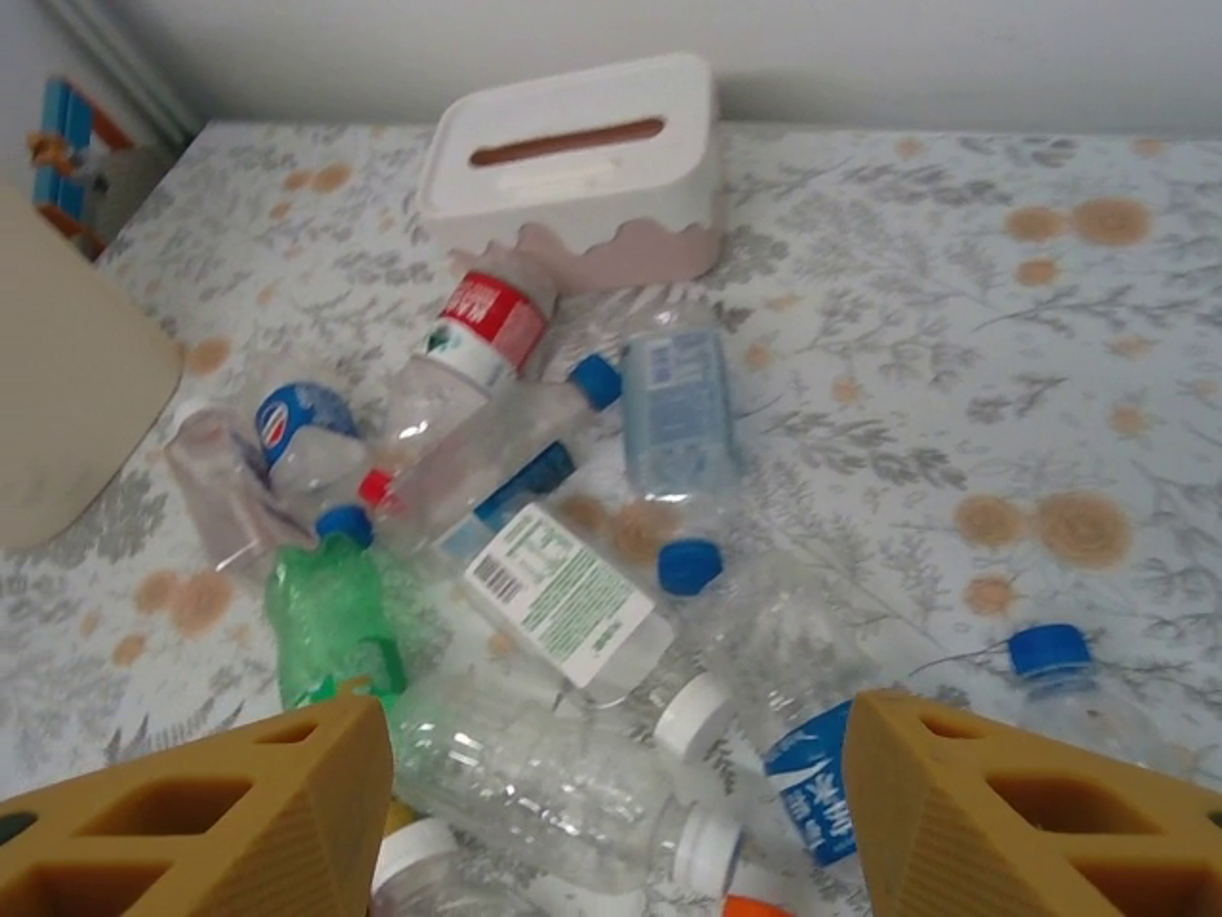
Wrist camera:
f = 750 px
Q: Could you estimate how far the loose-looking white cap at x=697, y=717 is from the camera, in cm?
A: 32.2
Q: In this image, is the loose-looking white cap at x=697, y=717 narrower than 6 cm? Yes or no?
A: yes
